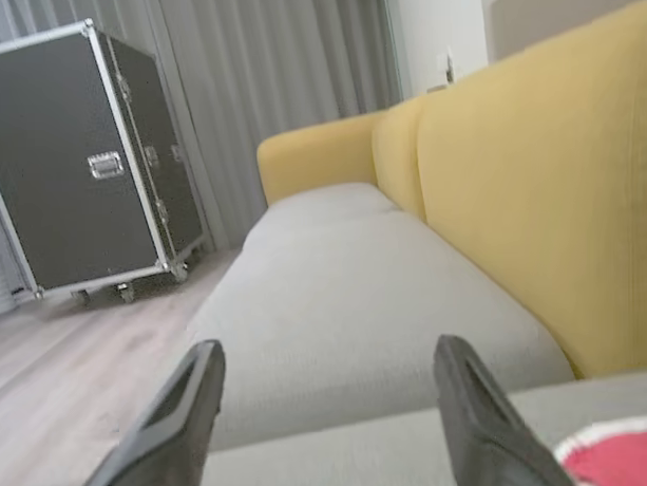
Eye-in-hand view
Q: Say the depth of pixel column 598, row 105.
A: 543 mm
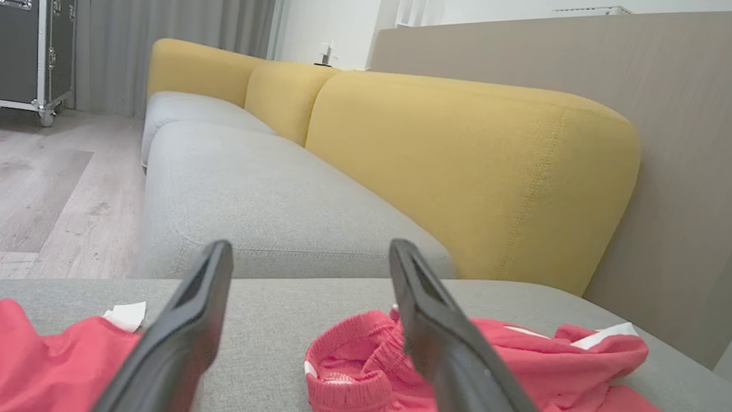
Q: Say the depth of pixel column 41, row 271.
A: 891 mm
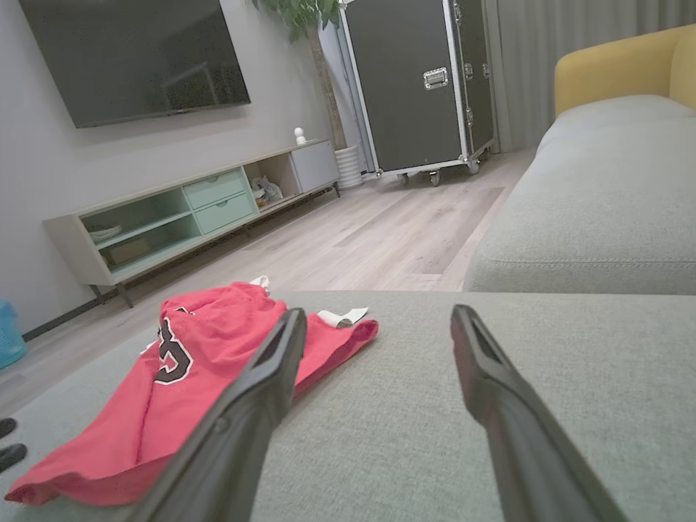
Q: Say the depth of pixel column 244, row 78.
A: 2800 mm
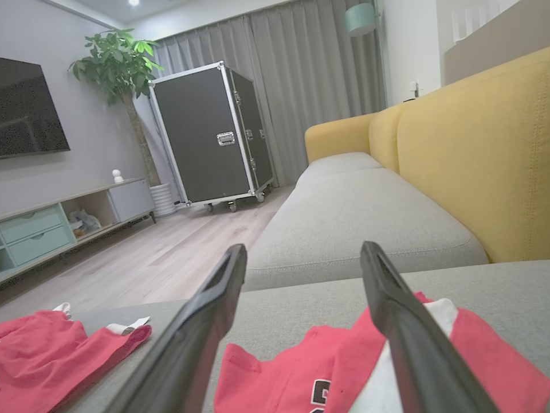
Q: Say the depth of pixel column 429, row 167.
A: 947 mm
